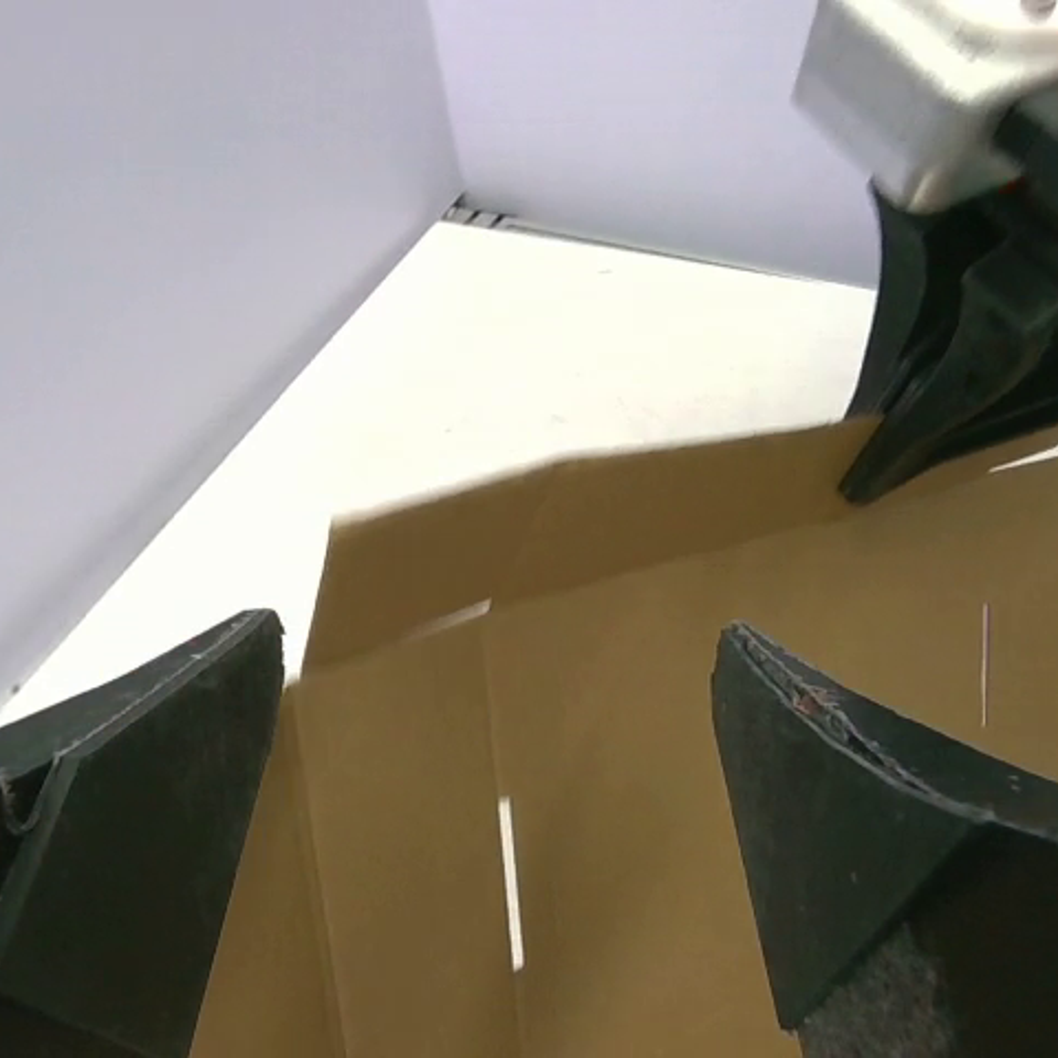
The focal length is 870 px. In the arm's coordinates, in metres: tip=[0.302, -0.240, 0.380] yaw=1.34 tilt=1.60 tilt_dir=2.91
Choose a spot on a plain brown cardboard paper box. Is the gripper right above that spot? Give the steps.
Plain brown cardboard paper box: pixel (558, 699)
Where the gripper would land: (584, 929)
Gap right in the picture ≈ 0.000 m
Gap up in the picture ≈ 0.048 m
Picture right, in the arm's axes = (cos(yaw), sin(yaw)) = (cos(1.34), sin(1.34)) = (0.229, 0.973)
Picture up, in the arm's axes = (-sin(yaw), cos(yaw)) = (-0.973, 0.229)
Move = gap right × picture right + gap up × picture up = 0.000 × (0.229, 0.973) + 0.048 × (-0.973, 0.229) = (-0.047, 0.011) m
Goal = tip + move = (0.302, -0.240) + (-0.047, 0.011) = (0.255, -0.229) m
Distance to move = √((-0.047)² + 0.011²) = 0.048 m
Lined up (within 0.02 m)? 0.048 ≥ 0.02, so no
